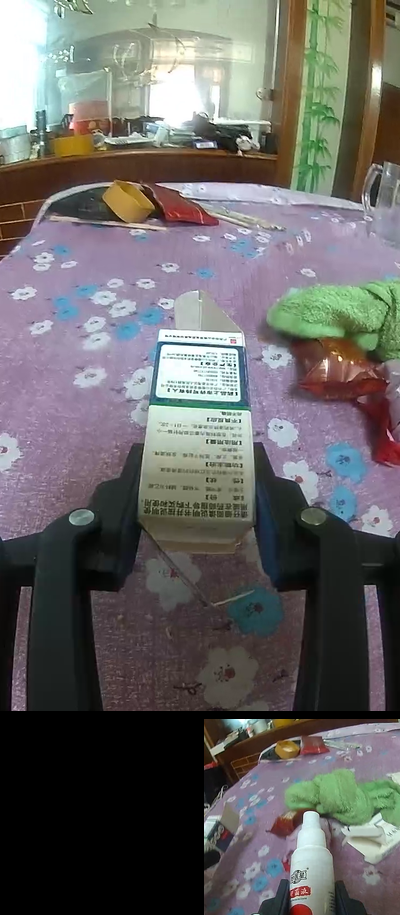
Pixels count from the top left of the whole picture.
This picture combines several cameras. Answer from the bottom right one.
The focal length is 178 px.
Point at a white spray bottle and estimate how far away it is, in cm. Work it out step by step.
Pixel: (311, 870)
Endpoints: (289, 876), (334, 874)
Span in pixels = sqrt((334 - 289)^2 + (876 - 874)^2) = 45 px
Actual span ≈ 2.9 cm
Depth = focal length * actual span / span in pixels = 178 * 2.9 / 45 = 11.5 cm
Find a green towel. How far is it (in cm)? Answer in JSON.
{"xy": [342, 800], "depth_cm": 19.2}
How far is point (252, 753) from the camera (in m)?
1.024
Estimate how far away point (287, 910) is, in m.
0.098
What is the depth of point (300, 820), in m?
0.212
